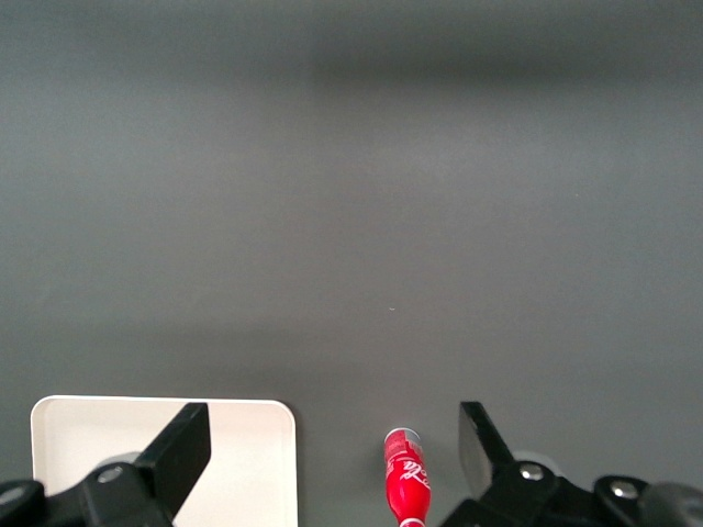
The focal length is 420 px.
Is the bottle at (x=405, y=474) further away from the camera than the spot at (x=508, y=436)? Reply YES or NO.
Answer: NO
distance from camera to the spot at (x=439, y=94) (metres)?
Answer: 0.543 metres
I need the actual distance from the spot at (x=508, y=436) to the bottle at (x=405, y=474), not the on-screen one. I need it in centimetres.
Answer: 18.7 centimetres
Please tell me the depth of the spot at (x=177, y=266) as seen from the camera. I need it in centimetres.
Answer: 57.6 centimetres
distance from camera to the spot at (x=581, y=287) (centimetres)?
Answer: 56.8 centimetres
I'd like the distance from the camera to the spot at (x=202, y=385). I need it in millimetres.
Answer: 594 millimetres
